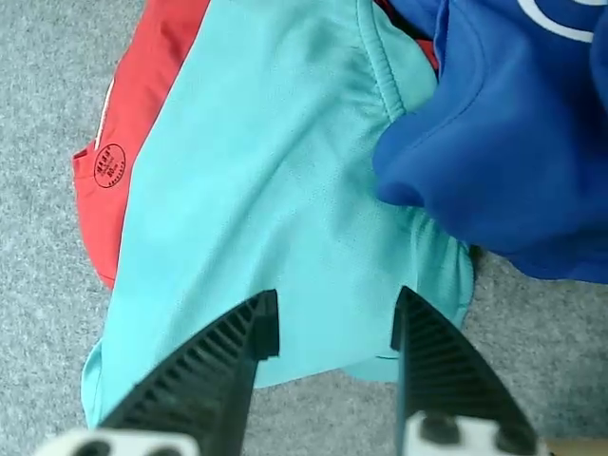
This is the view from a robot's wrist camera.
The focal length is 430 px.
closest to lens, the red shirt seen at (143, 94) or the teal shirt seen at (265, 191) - the teal shirt
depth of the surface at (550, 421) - 8.4 inches
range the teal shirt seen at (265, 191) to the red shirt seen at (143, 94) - 4.0 inches
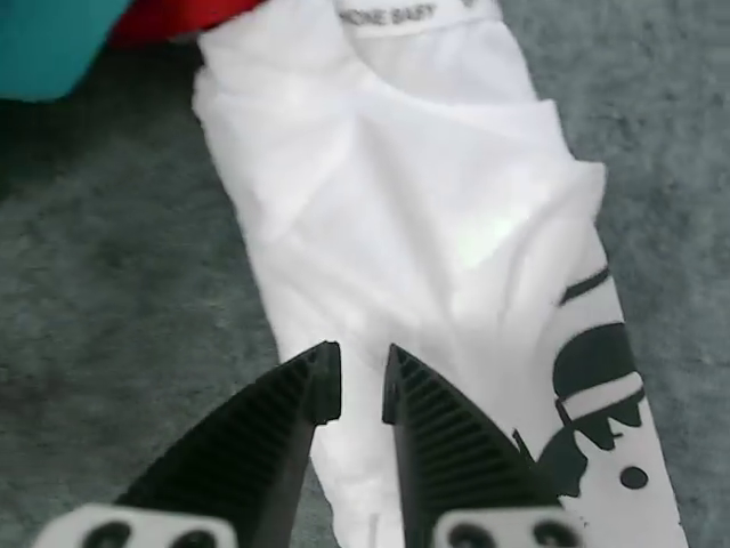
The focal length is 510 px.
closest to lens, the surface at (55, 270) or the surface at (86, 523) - the surface at (86, 523)
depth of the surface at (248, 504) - 3.2 inches
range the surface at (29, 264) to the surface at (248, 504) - 5.2 inches
